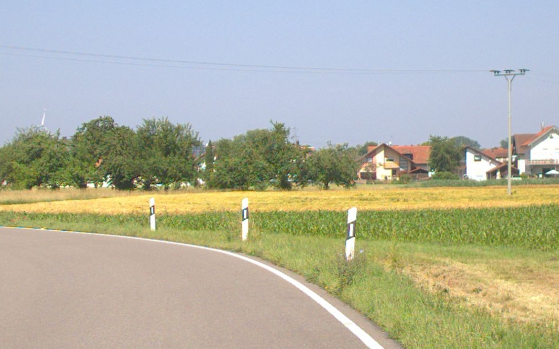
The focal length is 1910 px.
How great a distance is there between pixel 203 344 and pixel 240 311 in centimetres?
409

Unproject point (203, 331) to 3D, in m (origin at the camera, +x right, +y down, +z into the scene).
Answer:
(-0.76, 1.58, 19.29)

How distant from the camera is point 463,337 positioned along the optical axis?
610 inches

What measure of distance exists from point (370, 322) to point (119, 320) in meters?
3.50

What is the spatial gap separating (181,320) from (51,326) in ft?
4.82

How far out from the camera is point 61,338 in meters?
19.2

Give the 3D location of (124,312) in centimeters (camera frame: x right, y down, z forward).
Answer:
(-183, 163, 2265)

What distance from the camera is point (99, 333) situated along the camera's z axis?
64.5 feet

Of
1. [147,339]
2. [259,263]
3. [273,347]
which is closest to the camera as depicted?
[273,347]

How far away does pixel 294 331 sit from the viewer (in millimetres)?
18859

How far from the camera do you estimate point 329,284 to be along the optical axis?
26.2 m

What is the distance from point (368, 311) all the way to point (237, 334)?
8.62ft

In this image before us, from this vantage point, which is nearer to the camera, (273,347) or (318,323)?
(273,347)

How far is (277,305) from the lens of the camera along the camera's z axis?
22506 millimetres

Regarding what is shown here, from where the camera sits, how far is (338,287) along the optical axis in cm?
2546

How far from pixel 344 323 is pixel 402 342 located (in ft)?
7.40

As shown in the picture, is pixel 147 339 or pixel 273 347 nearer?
pixel 273 347

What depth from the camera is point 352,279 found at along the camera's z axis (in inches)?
981

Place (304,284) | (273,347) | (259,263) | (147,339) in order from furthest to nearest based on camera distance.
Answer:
1. (259,263)
2. (304,284)
3. (147,339)
4. (273,347)

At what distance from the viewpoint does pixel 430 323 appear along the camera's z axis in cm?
1735

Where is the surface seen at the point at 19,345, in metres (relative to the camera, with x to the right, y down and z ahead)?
(-2.55, 1.67, 18.68)

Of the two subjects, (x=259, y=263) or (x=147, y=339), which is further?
(x=259, y=263)

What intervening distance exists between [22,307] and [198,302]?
2.46m
